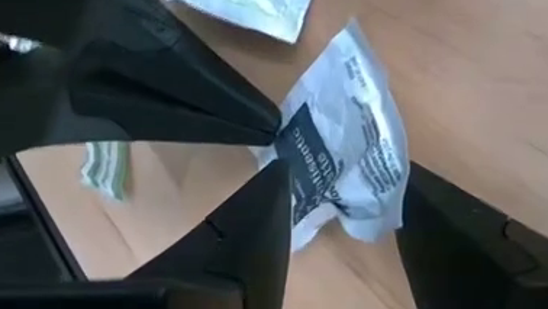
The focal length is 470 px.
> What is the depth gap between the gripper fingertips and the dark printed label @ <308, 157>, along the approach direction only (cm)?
~1.3 cm
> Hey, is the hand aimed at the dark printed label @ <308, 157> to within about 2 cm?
yes
